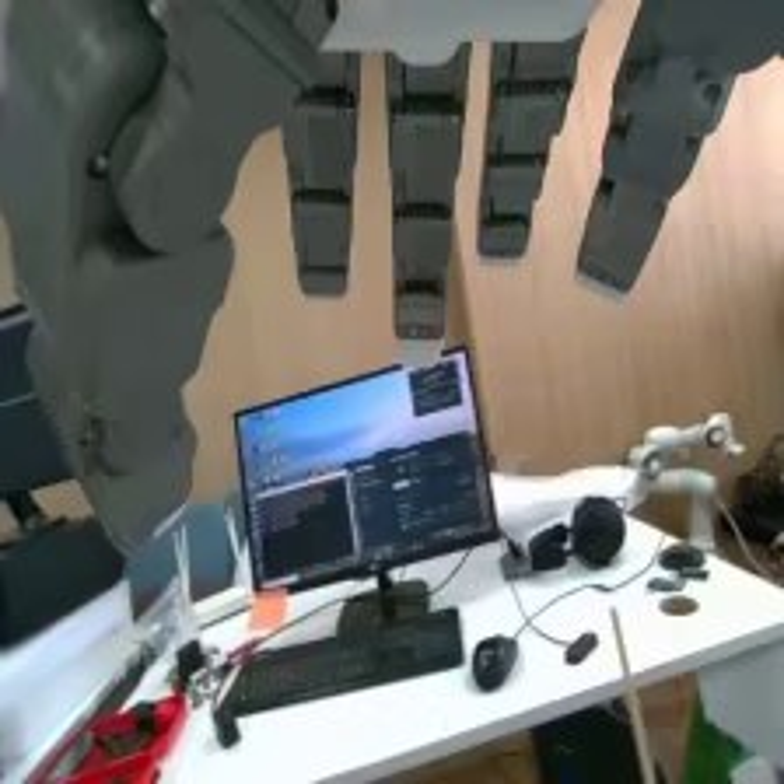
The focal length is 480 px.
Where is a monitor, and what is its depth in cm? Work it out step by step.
Location: (379, 470)
Opposite edges: (246, 504), (480, 445)
Apparent span = √((480 - 246)² + (504 - 445)²) = 241 px
Physical span ≈ 51.9 cm
Distance from the camera = focal length × physical span / apparent span = 480 × 51.9 / 241 = 103.4 cm
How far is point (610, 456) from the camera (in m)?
2.63
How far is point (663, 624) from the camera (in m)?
0.75
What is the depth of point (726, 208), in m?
2.82
